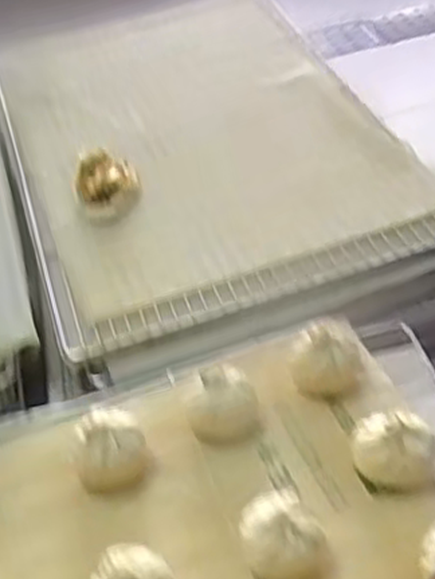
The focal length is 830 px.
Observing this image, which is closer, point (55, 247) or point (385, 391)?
point (385, 391)

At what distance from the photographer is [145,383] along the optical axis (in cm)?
70.4

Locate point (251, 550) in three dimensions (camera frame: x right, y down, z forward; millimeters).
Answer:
(22, 170, 545)

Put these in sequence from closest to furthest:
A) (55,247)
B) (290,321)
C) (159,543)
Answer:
(159,543) < (290,321) < (55,247)

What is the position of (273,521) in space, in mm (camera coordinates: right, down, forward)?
(36, 150, 538)

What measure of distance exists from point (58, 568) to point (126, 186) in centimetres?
40.5

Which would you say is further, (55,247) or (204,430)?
(55,247)

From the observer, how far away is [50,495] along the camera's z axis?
0.635 metres

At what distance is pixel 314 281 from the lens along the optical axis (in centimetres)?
75.5

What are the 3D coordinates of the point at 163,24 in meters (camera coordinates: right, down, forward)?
(-0.078, -0.382, 1.193)

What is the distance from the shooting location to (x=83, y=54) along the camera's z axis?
110.0 centimetres

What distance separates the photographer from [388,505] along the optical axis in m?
0.583

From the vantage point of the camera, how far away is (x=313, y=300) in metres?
0.753

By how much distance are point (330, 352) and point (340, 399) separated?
4.0cm

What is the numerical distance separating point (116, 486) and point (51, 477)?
6.1cm

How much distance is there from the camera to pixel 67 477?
0.643 meters

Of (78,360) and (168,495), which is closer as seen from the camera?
(168,495)

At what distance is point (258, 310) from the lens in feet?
2.451

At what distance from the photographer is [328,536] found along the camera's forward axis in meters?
0.568

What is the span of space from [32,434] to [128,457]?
0.354ft

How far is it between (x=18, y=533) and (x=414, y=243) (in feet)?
1.390

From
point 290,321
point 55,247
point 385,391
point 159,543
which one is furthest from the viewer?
point 55,247

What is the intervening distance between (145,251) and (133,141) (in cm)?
21.8
